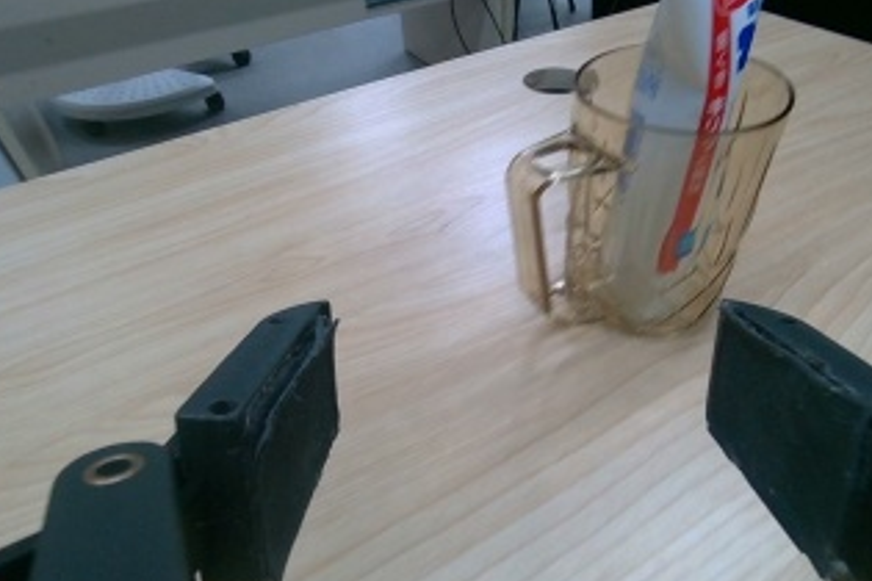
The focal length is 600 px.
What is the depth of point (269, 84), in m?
1.927
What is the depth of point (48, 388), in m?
0.259
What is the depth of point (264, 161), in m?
0.390
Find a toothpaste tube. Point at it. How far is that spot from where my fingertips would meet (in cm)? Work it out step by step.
Where the fingertips would meet: at (511, 347), depth: about 11.4 cm
Toothpaste tube: at (698, 48), depth: about 18.3 cm
Ahead = object depth - fingertip depth = 18.3 - 11.4 = 6.9 cm
Right of the fingertips: about 6.4 cm
Down from the fingertips: about -8.7 cm
Straight-line distance = sqrt(ahead^2 + right^2 + down^2) = sqrt(6.9^2 + 6.4^2 + (-8.7)^2) = 12.8 cm
